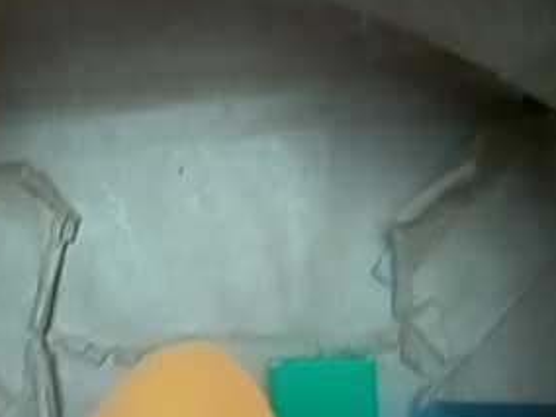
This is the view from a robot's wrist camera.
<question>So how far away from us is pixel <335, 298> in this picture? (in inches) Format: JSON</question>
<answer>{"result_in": 7.5}</answer>
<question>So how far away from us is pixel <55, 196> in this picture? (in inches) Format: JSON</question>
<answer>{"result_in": 7.4}</answer>
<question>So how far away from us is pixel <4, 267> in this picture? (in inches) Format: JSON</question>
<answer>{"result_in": 7.3}</answer>
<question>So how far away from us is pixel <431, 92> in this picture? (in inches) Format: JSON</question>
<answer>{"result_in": 7.8}</answer>
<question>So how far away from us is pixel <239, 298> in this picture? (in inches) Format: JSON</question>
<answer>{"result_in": 7.5}</answer>
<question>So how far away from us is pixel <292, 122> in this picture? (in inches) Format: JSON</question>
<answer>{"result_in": 7.7}</answer>
